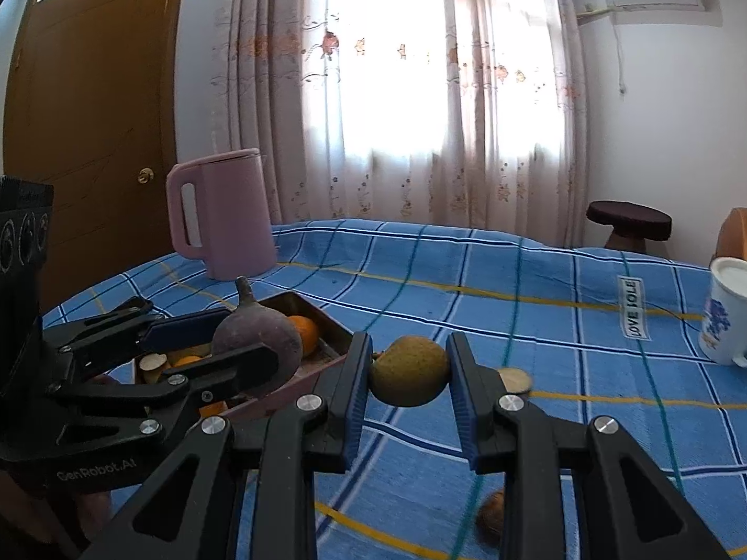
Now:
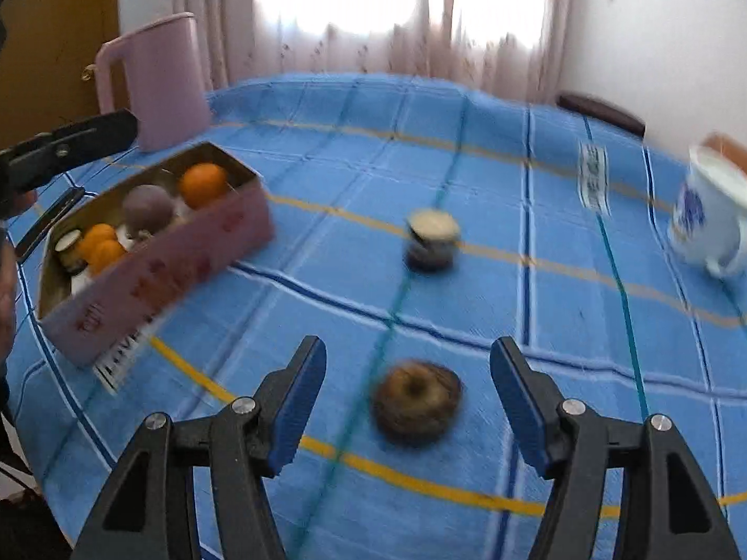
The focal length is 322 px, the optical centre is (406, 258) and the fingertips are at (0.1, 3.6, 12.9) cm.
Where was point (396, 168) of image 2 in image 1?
[466, 323]
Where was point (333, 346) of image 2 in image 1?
[436, 480]
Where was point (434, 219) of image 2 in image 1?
[512, 377]
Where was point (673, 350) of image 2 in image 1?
[706, 443]
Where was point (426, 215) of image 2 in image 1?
[505, 374]
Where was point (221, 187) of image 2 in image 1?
[315, 341]
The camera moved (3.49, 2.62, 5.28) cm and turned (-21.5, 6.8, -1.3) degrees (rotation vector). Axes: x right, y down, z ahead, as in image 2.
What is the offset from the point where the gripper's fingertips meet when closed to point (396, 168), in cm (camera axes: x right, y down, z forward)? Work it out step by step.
Match in image 1: (466, 323)
Lens distortion: too large to triangulate
Estimated depth ≈ 30.7 cm
Right of the camera ≈ -1.0 cm
Down from the camera ≈ -8.8 cm
From the fingertips = (right, down, depth) - fingertips = (-1.0, -8.8, 30.7) - (0.1, 3.6, 12.9) = (-1.1, -12.4, 17.8) cm
Would the fingertips close on that exact spot? no
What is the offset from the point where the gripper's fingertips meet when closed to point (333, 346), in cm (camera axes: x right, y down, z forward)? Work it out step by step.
Match in image 1: (436, 480)
Lens distortion: too large to triangulate
Estimated depth ≈ 16.3 cm
Right of the camera ≈ -3.8 cm
Down from the camera ≈ 4.6 cm
From the fingertips = (right, down, depth) - fingertips = (-3.8, 4.6, 16.3) - (0.1, 3.6, 12.9) = (-3.9, 1.0, 3.4) cm
Would the fingertips close on that exact spot? no
